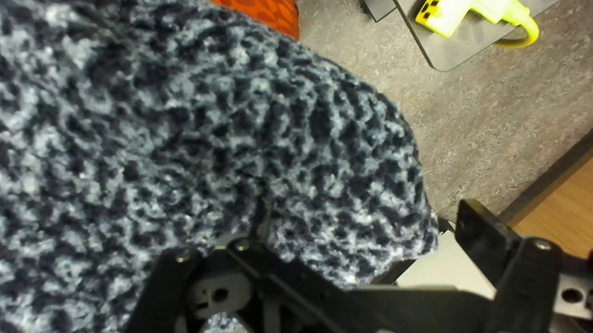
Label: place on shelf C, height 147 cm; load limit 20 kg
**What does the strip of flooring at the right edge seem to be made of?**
It seems to be made of wood or a wood-look material.

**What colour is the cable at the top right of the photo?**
Bright yellow

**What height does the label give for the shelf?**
147 cm

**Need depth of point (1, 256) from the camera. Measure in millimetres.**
That's 141 millimeters.

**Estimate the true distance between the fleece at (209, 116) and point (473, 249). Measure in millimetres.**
Around 120 millimeters.

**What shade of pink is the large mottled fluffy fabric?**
It isn't pink; it's grey and black

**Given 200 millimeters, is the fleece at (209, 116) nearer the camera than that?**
Yep.

